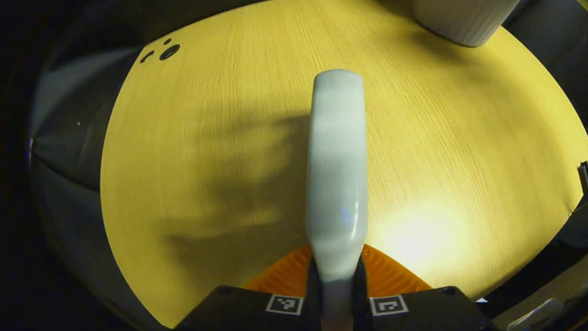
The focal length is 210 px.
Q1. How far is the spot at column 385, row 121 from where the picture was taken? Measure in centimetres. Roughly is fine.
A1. 20 centimetres

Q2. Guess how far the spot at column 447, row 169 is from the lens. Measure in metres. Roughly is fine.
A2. 0.18 metres

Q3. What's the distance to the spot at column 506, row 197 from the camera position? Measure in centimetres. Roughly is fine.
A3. 15 centimetres

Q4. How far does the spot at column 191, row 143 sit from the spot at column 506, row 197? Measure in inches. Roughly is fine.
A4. 16 inches

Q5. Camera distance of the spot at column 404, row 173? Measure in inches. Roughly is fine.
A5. 7 inches

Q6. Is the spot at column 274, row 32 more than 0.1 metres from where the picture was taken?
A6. yes

